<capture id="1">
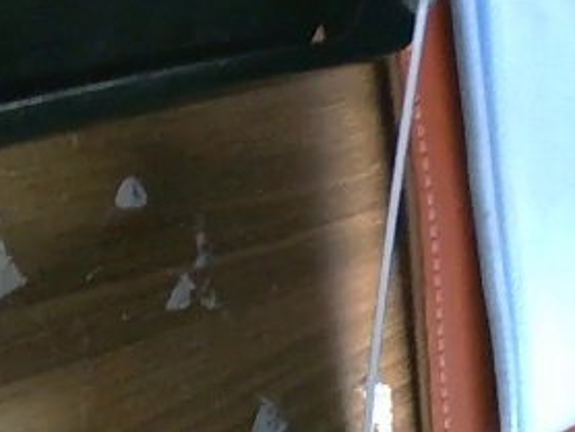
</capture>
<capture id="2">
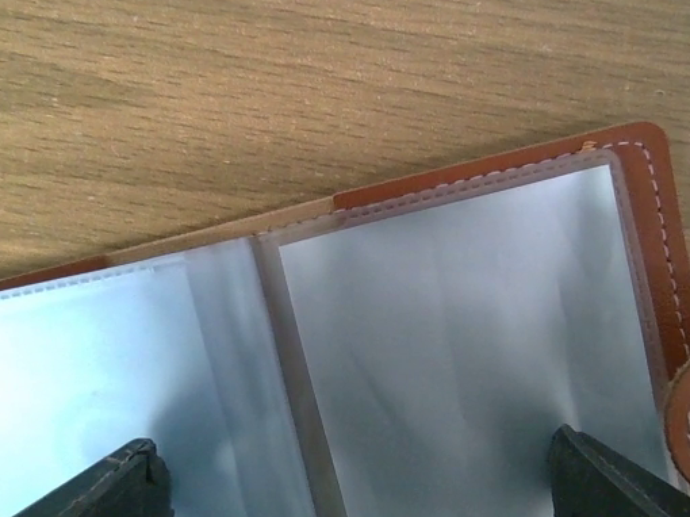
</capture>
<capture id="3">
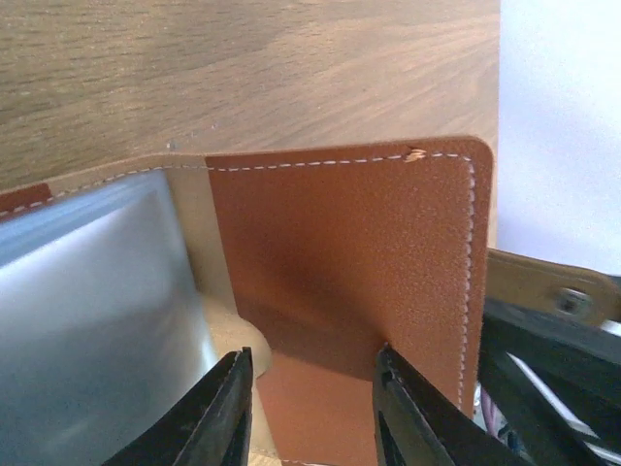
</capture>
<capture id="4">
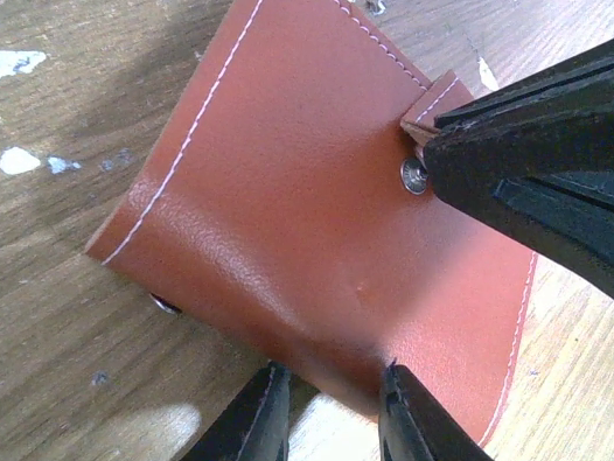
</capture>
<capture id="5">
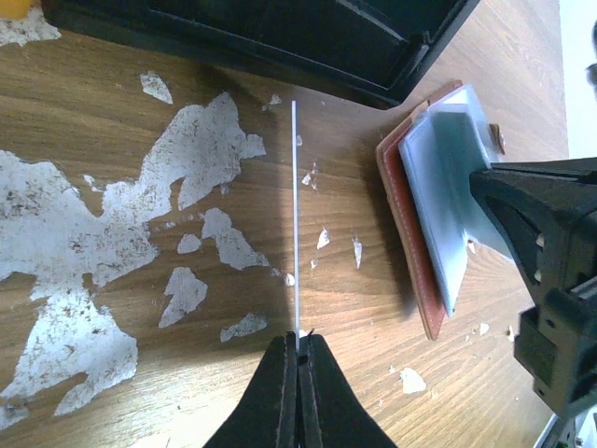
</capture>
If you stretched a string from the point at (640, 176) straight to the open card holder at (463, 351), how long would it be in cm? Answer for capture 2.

4.4 cm

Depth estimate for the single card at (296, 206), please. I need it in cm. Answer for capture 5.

14.6 cm

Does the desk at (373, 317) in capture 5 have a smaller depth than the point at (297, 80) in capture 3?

no

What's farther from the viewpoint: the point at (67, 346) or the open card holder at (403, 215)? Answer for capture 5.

the open card holder at (403, 215)

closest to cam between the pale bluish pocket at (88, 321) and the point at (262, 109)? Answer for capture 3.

the pale bluish pocket at (88, 321)

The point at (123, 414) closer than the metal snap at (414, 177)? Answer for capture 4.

yes

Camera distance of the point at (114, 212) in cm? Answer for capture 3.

8.2 cm

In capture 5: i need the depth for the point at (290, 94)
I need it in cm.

14.6 cm

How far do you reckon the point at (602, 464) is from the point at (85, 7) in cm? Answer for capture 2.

12.1 cm

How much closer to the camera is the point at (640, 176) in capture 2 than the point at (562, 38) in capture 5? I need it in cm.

50.1 cm

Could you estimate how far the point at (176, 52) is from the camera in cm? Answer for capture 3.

9.8 cm

